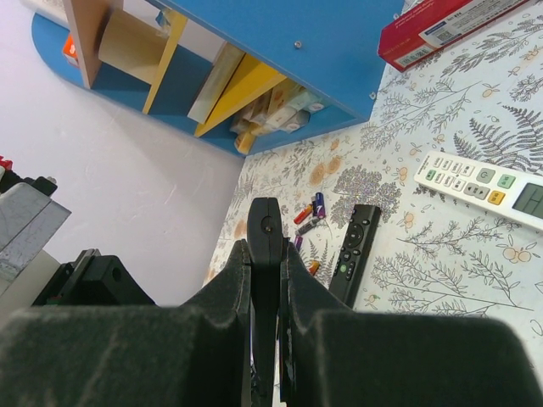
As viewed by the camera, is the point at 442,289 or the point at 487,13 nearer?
the point at 442,289

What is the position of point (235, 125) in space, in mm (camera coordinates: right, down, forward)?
(-91, -203, 834)

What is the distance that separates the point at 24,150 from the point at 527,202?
858 mm

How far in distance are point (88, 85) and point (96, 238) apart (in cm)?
34.1

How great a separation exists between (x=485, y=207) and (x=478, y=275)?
55mm

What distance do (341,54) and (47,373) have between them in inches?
18.87

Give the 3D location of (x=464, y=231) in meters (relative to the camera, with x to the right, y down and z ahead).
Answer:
(0.168, 0.022, 0.288)

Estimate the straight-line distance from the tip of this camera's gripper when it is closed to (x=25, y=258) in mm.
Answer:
93

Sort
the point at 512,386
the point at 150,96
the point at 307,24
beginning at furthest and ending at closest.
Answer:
the point at 150,96
the point at 307,24
the point at 512,386

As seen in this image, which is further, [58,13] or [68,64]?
[68,64]

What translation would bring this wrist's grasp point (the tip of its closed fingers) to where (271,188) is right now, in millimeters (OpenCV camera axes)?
(0, -56, 524)

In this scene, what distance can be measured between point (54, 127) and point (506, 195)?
829 millimetres

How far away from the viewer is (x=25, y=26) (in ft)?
2.304

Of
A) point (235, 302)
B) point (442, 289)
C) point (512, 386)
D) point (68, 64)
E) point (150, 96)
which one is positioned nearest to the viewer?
point (512, 386)

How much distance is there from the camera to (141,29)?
624 millimetres

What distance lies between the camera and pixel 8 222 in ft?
0.400

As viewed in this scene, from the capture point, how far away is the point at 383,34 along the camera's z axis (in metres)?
0.414

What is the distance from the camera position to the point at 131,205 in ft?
2.613

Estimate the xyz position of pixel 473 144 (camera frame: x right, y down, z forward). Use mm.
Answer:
(189, -59, 310)

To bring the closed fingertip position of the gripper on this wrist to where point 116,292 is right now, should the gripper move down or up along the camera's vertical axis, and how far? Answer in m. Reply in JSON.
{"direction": "down", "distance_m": 0.027}

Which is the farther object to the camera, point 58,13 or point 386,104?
point 58,13

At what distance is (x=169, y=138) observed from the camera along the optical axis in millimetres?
836

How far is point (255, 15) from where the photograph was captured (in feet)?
1.268

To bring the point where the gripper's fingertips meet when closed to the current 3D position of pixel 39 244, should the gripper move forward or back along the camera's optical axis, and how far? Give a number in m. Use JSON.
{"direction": "back", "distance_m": 0.023}

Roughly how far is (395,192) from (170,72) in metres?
0.662

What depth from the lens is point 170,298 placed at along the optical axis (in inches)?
32.96

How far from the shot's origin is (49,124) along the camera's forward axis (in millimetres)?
723
